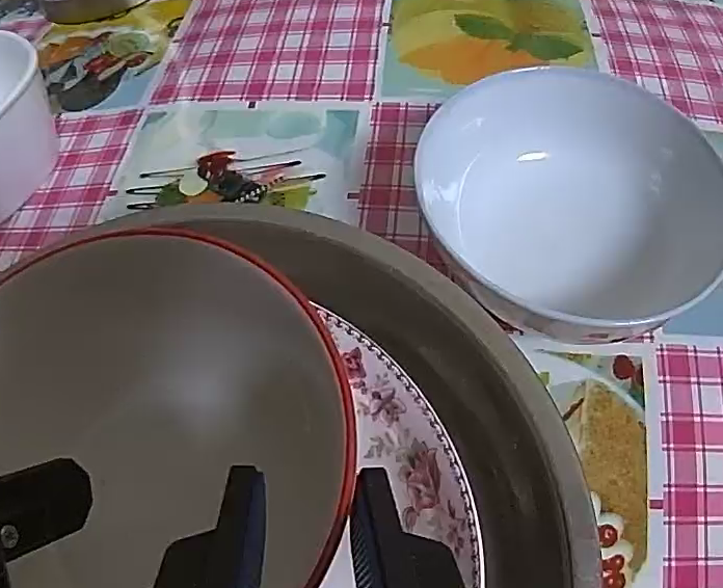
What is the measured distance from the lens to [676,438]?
8.12 inches

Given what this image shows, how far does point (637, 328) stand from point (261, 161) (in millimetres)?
189

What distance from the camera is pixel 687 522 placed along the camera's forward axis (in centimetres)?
19.0

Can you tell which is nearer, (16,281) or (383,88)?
(16,281)

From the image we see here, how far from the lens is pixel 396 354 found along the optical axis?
169 millimetres

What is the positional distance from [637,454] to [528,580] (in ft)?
0.31

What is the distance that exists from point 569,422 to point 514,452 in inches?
2.99

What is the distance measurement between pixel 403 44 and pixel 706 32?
0.19 m

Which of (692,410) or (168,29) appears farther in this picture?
(168,29)

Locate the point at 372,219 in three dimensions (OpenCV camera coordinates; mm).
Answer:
(5, -31, 268)

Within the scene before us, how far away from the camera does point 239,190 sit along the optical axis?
28.5cm

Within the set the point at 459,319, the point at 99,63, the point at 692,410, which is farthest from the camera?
the point at 99,63

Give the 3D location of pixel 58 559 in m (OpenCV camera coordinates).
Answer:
(-0.084, 0.075, 0.153)

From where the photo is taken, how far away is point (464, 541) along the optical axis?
142 mm

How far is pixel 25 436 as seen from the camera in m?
0.16

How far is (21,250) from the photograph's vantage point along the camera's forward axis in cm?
28.2

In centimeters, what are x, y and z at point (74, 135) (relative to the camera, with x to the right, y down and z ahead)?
(-15.9, -9.0, 32.3)

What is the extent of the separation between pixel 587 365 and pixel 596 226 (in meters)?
0.06

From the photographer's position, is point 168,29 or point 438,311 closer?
point 438,311

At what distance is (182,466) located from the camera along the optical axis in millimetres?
167

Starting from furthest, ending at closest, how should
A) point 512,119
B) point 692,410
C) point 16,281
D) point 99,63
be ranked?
1. point 99,63
2. point 512,119
3. point 692,410
4. point 16,281

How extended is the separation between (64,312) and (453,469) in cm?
10.8

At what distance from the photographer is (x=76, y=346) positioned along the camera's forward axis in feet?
0.53
